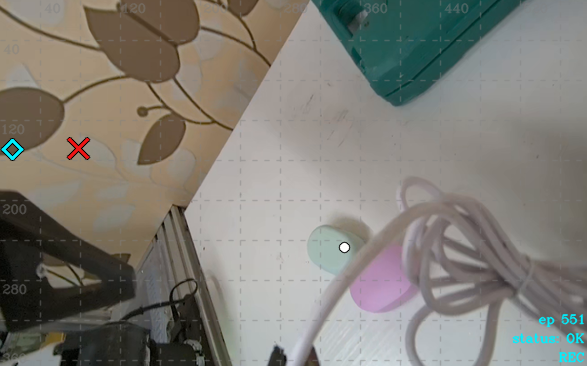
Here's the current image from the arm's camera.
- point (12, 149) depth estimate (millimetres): 457
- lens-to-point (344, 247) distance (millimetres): 264
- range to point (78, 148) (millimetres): 496
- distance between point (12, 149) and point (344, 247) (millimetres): 523
